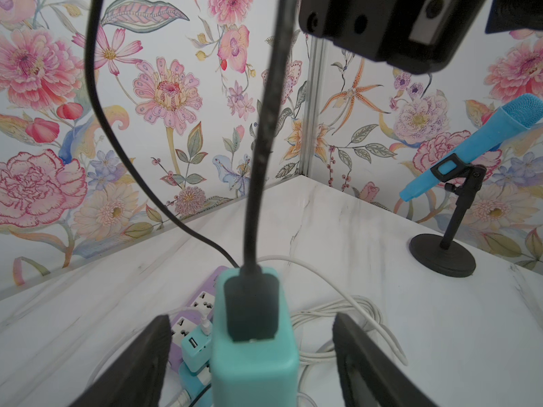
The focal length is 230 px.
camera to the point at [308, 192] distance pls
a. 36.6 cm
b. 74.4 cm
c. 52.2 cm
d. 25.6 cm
b
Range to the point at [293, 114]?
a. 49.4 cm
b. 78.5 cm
b
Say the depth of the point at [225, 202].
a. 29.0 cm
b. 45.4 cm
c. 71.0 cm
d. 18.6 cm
c
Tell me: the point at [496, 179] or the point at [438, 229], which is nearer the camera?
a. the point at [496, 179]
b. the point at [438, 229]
a
